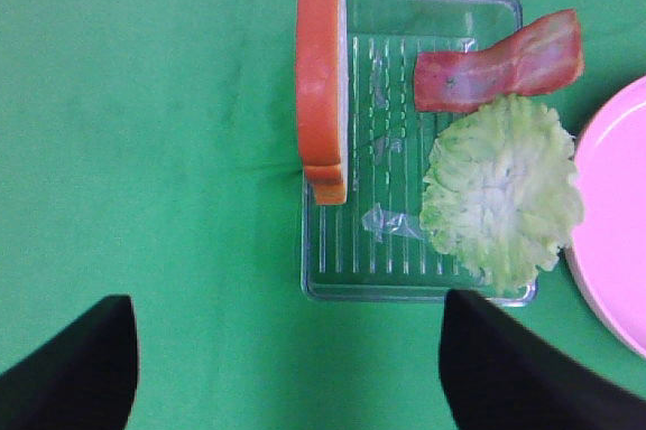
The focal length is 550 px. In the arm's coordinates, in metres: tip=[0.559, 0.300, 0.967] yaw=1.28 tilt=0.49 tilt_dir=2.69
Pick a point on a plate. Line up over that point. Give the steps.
Plate: pixel (607, 255)
Where the gripper would land: (248, 278)
Error right in the picture ~ 0.232 m
Error up in the picture ~ 0.018 m
Picture right, in the arm's axes = (cos(yaw), sin(yaw)) = (cos(1.28), sin(1.28)) = (0.287, 0.958)
Picture up, in the arm's axes = (-sin(yaw), cos(yaw)) = (-0.958, 0.287)
Move = error right * picture right + error up * picture up = 0.232 * (0.287, 0.958) + 0.018 * (-0.958, 0.287) = (0.049, 0.227) m
New position = tip + move = (0.559, 0.300) + (0.049, 0.227) = (0.608, 0.527) m
Length of the move = sqrt(0.049**2 + 0.227**2) = 0.232 m
Already lined up (within 0.02 m)? 0.232 >= 0.02, so no
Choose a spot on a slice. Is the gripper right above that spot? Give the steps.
Slice: pixel (320, 67)
Where the gripper would land: (248, 278)
Error right in the picture ~ 0.024 m
Error up in the picture ~ 0.095 m
Picture right, in the arm's axes = (cos(yaw), sin(yaw)) = (cos(1.28), sin(1.28)) = (0.287, 0.958)
Picture up, in the arm's axes = (-sin(yaw), cos(yaw)) = (-0.958, 0.287)
Move = error right * picture right + error up * picture up = 0.024 * (0.287, 0.958) + 0.095 * (-0.958, 0.287) = (-0.084, 0.050) m
New position = tip + move = (0.559, 0.300) + (-0.084, 0.050) = (0.475, 0.350) m
Length of the move = sqrt((-0.084)**2 + 0.050**2) = 0.098 m
Lined up (within 0.02 m)? 0.098 >= 0.02, so no
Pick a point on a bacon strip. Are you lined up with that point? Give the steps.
Bacon strip: pixel (537, 59)
Where the gripper would land: (248, 278)
Error right in the picture ~ 0.162 m
Error up in the picture ~ 0.130 m
Picture right, in the arm's axes = (cos(yaw), sin(yaw)) = (cos(1.28), sin(1.28)) = (0.287, 0.958)
Picture up, in the arm's axes = (-sin(yaw), cos(yaw)) = (-0.958, 0.287)
Move = error right * picture right + error up * picture up = 0.162 * (0.287, 0.958) + 0.130 * (-0.958, 0.287) = (-0.078, 0.193) m
New position = tip + move = (0.559, 0.300) + (-0.078, 0.193) = (0.481, 0.493) m
Length of the move = sqrt((-0.078)**2 + 0.193**2) = 0.208 m
Lined up (within 0.02 m)? 0.208 >= 0.02, so no
